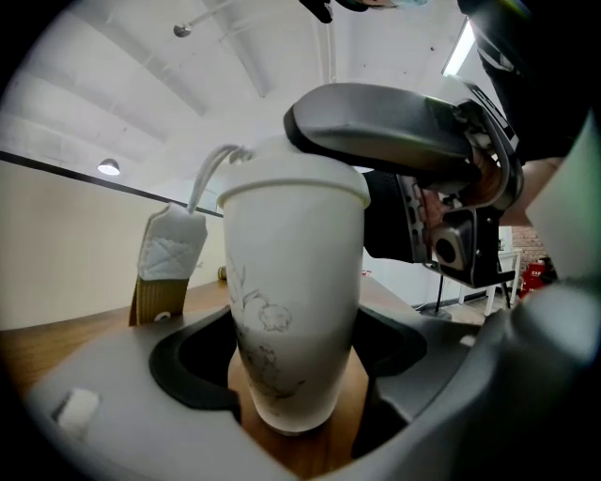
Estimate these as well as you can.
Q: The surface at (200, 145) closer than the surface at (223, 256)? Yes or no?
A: no
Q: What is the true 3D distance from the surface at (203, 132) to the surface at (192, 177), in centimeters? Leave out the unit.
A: 101.2
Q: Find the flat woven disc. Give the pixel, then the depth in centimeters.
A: not in frame
